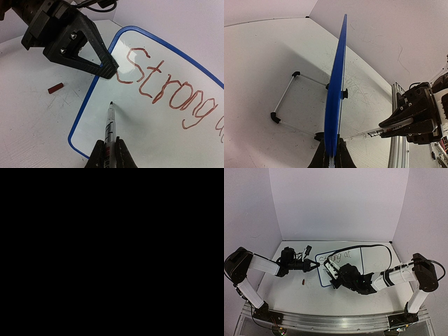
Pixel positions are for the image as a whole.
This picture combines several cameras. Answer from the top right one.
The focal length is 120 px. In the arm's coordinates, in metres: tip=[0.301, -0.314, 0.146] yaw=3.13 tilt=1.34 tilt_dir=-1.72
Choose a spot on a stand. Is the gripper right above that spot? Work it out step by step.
Stand: at (284, 101)
Spot straight below the gripper: (292, 162)
Error right in the image ~ -0.046 m
Error up in the image ~ 0.129 m
Image right, in the arm's axes = (cos(yaw), sin(yaw)) = (cos(3.13), sin(3.13)) = (-1.000, 0.012)
Image up, in the arm's axes = (-sin(yaw), cos(yaw)) = (-0.012, -1.000)
Move = error right * image right + error up * image up = -0.046 * (-1.000, 0.012) + 0.129 * (-0.012, -1.000) = (0.044, -0.130) m
Goal = tip + move = (0.301, -0.314) + (0.044, -0.130) = (0.345, -0.444) m
Length of the move = sqrt(0.044**2 + (-0.130)**2) = 0.137 m
Lined up (within 0.02 m)? 0.137 >= 0.02, so no
